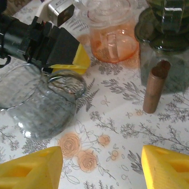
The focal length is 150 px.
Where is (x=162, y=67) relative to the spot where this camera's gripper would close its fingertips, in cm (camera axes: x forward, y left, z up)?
(6.9, -6.9, 6.4)

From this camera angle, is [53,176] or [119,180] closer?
[53,176]

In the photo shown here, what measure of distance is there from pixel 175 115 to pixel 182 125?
1.7 centimetres

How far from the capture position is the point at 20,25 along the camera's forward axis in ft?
0.74

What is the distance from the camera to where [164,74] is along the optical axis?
15.8 cm

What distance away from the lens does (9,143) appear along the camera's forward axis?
278mm

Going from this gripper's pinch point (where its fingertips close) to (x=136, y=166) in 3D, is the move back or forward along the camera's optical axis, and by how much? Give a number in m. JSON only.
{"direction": "forward", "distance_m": 0.111}

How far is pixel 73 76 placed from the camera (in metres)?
0.24

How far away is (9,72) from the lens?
214 mm

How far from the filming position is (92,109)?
26.8 cm

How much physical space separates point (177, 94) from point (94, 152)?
0.16 meters

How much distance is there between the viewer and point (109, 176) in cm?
20.6

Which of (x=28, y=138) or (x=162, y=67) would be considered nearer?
(x=162, y=67)

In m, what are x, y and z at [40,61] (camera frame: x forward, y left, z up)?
(0.218, 0.076, 0.046)

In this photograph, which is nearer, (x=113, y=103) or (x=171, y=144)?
(x=171, y=144)

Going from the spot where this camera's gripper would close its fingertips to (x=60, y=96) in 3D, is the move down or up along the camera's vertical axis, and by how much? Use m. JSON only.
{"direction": "up", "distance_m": 0.034}

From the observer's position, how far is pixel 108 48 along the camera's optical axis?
9.50 inches

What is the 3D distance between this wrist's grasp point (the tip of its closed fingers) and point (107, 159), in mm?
139

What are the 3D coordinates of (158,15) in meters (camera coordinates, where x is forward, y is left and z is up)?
(0.166, -0.071, 0.087)

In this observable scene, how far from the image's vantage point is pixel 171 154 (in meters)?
0.07

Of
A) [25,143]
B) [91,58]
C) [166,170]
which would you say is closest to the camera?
[166,170]

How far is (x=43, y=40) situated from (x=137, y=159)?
0.695ft

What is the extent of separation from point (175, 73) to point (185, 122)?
0.07 m

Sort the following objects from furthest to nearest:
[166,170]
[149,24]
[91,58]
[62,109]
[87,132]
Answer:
[91,58] → [87,132] → [62,109] → [149,24] → [166,170]

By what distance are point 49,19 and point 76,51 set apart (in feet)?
0.26

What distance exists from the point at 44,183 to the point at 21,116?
0.14 metres

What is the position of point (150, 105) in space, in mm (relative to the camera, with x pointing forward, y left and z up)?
(199, -74, -14)
